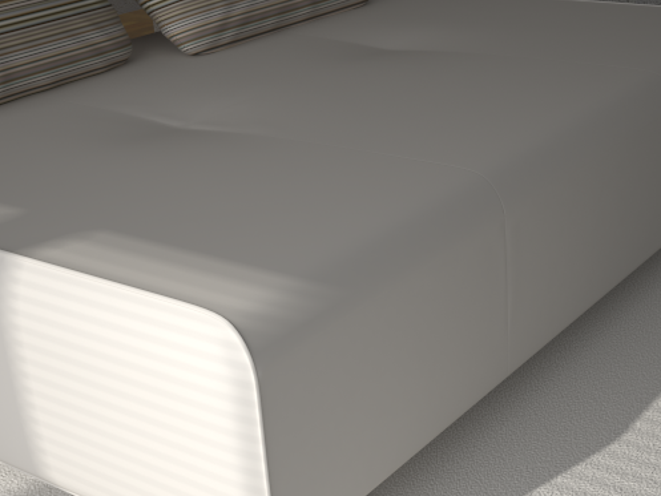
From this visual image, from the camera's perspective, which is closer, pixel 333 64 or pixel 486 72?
pixel 486 72

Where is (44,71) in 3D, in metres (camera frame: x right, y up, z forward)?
(-0.67, 0.41, 2.80)

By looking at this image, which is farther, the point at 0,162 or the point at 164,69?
the point at 164,69

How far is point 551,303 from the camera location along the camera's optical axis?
2.30 m

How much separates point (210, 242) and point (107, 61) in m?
1.24

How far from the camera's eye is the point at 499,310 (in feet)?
6.99

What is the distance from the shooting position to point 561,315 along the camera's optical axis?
2348 millimetres

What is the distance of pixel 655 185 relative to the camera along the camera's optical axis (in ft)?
8.57

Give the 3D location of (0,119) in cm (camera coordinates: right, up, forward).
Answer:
(-72, 28, 265)

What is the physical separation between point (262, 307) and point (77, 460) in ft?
1.59

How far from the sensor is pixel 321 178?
2.11 metres

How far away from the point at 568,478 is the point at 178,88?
1.32 meters

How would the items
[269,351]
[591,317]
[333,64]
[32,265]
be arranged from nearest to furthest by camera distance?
[269,351]
[32,265]
[591,317]
[333,64]

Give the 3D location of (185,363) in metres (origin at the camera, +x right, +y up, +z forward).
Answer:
(-0.20, -0.16, 1.66)

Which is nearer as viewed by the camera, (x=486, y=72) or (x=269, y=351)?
(x=269, y=351)

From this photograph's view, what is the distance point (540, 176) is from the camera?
86.0 inches

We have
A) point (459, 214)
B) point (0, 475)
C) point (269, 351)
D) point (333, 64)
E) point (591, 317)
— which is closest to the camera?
point (269, 351)

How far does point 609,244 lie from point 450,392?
0.63 meters

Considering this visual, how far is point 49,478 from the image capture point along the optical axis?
201 centimetres

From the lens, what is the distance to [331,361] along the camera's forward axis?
5.73 feet

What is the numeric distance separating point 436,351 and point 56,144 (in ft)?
3.10

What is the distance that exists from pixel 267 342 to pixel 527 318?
0.75 m

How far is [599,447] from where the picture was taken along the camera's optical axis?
85.3 inches
